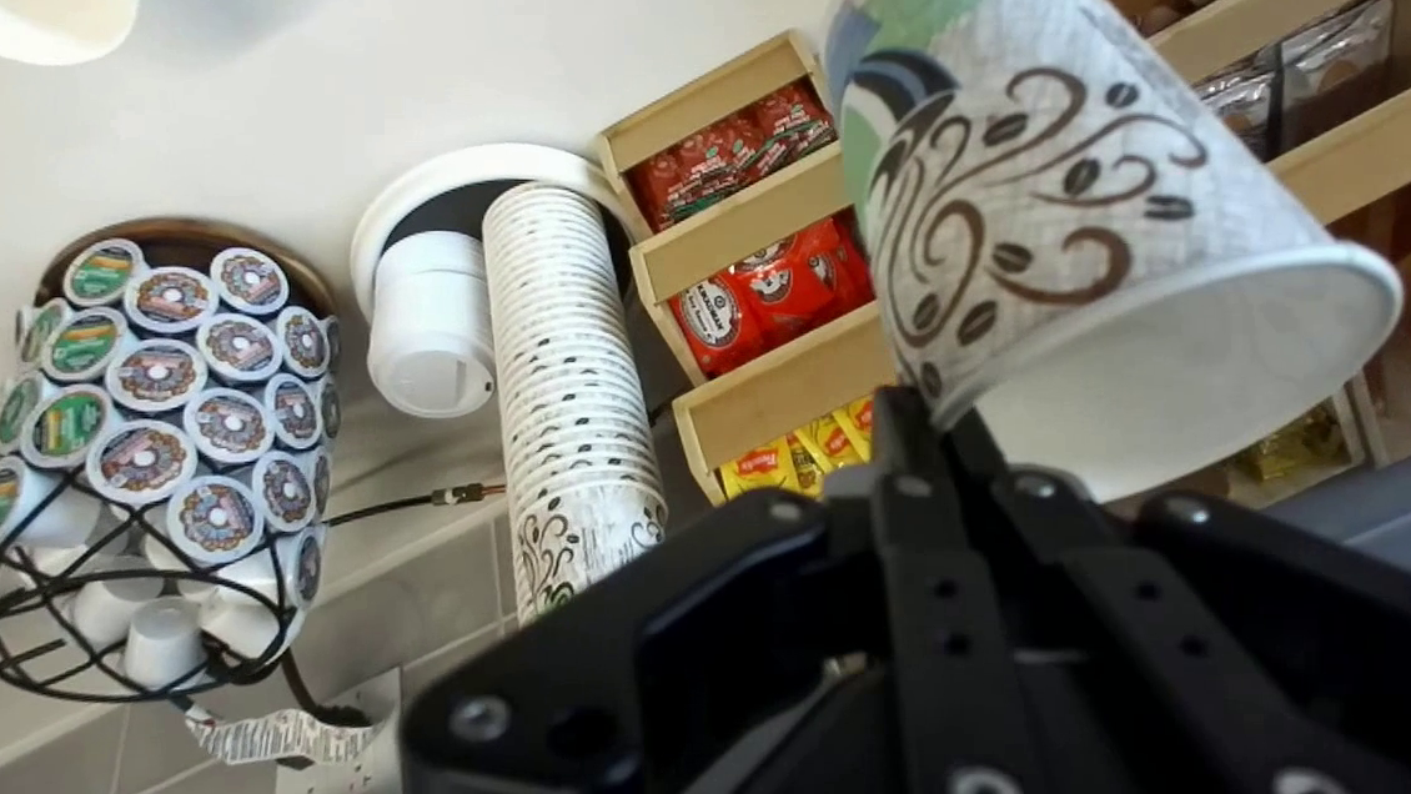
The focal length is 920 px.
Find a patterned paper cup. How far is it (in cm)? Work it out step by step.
Location: (1044, 184)
Edges: (905, 380), (1186, 86)
Size in the image = √((1186 − 905)² + (380 − 86)²) = 407 px
Real size ≈ 6.6 cm
Distance = focal length × real size / size in the image = 920 × 6.6 / 407 = 14.9 cm
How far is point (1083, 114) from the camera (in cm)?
14.4
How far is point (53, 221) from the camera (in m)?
0.61
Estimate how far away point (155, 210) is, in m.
0.62
